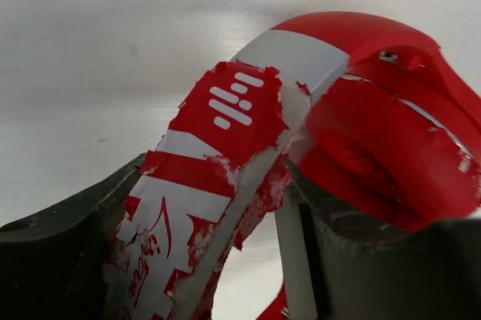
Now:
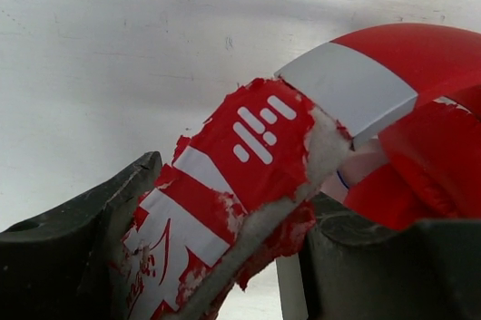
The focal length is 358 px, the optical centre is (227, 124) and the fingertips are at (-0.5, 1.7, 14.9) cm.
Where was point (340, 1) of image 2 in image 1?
[239, 1]
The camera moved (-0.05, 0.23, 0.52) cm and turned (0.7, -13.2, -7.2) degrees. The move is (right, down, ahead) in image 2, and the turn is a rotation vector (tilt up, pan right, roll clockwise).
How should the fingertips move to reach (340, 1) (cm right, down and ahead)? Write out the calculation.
Match in image 1: (239, 1)
Lens distortion: small
Without the rotation = (239, 1) rotated by (-0.7, 13.2, 7.2) degrees = (339, 9)
Parallax in y = 9 - 1 = 8 px, too small to triangulate
Depth by eye ~ 16.1 cm
Right of the camera = (x - centre x) * depth / focal length = (340 - 227) * 16.1 / 358 = 5.1 cm
Down from the camera = (y - centre y) * depth / focal length = (1 - 124) * 16.1 / 358 = -5.5 cm
From the fingertips = (right, down, depth) - fingertips = (5.1, -5.5, 16.1) - (-0.5, 1.7, 14.9) = (5.6, -7.2, 1.2) cm
Between the fingers? no
